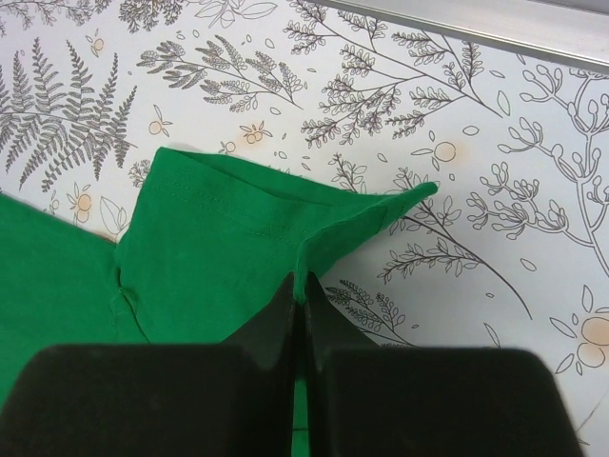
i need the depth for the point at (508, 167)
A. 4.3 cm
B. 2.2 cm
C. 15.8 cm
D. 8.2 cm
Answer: C
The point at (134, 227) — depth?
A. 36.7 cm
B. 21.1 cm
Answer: B
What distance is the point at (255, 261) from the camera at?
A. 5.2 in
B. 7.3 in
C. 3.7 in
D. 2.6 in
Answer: B
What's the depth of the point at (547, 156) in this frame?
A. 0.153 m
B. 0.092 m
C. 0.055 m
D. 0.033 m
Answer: A
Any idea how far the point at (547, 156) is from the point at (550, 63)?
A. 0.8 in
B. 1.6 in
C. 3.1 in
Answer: B
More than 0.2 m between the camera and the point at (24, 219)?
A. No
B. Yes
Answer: B
